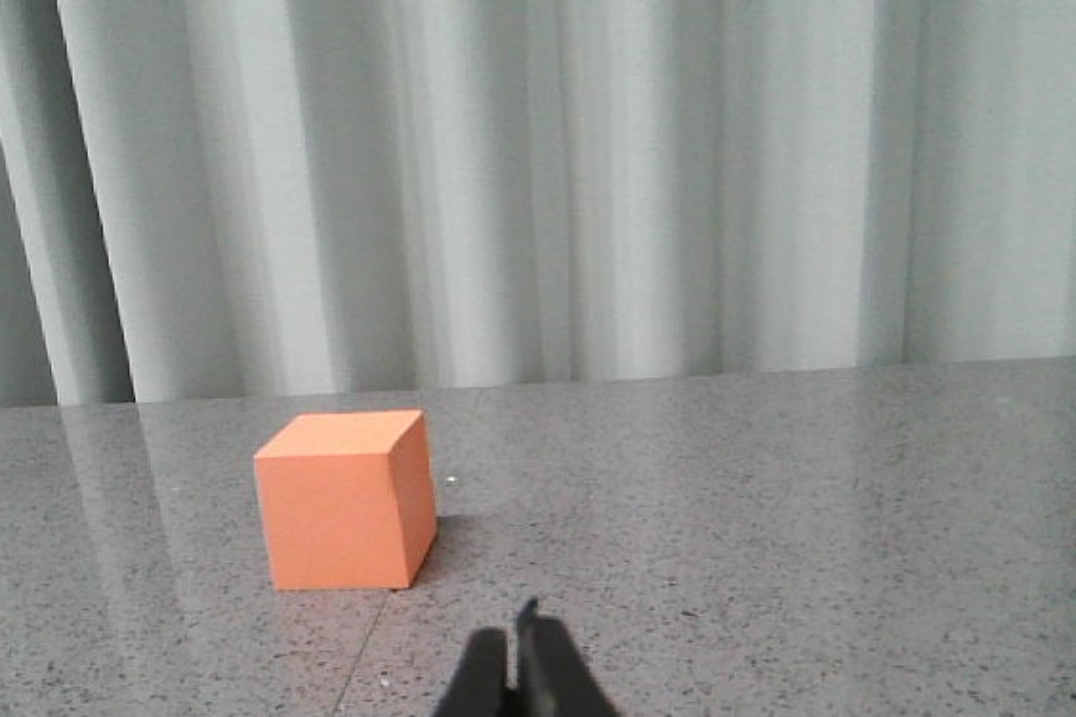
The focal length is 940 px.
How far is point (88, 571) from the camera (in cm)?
44.2
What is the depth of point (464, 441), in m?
0.590
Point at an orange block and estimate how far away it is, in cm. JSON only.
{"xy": [346, 500], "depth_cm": 39.1}
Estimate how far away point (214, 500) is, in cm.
52.0
